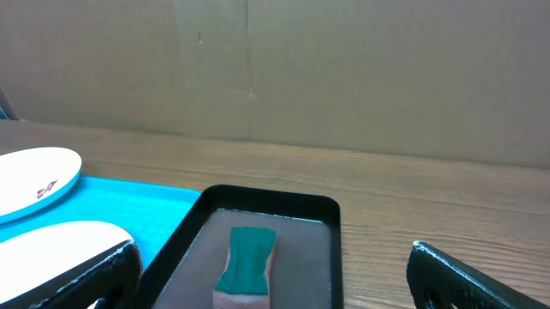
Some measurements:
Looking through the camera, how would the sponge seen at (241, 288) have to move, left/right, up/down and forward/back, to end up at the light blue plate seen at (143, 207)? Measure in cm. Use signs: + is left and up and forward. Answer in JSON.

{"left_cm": 16.5, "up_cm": 4.6, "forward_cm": 15.8}

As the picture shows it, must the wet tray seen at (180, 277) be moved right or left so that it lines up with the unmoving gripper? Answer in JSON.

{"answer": "right"}

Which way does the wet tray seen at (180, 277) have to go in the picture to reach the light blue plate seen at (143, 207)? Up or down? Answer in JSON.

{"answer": "up"}

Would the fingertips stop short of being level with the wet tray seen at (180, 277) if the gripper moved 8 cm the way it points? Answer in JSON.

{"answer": true}

